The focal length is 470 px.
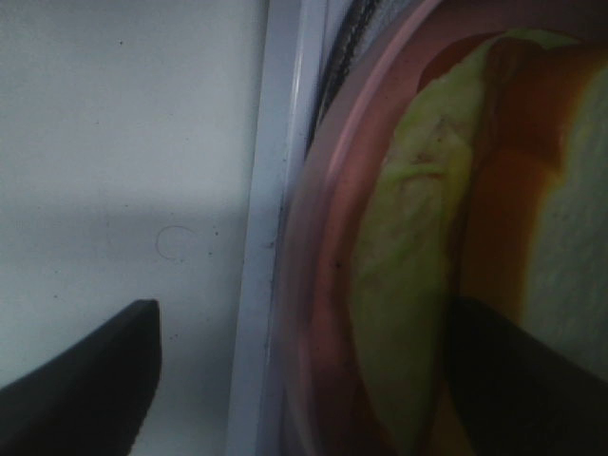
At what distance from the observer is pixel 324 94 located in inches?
6.16

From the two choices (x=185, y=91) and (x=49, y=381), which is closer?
(x=49, y=381)

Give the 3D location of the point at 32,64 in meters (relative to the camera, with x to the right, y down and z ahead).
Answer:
(-0.087, -0.047, 0.155)

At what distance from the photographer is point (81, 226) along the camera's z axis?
16.7 cm

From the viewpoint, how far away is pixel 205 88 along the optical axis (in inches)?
6.97

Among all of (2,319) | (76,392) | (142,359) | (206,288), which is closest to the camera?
(76,392)

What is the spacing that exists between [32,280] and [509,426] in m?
0.150

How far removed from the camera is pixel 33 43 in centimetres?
15.4

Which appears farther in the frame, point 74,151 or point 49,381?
point 74,151

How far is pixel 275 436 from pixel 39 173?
12.1cm

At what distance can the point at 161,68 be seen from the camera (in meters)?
0.170

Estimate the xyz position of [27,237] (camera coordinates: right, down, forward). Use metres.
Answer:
(-0.093, 0.010, 0.160)

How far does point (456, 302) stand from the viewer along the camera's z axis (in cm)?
11.5

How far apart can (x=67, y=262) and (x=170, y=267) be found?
0.035 metres

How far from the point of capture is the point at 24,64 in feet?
0.504

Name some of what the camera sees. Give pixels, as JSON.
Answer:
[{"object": "sandwich", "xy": [408, 237]}]

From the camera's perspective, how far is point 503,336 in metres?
0.095

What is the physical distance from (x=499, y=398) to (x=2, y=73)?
0.546 ft
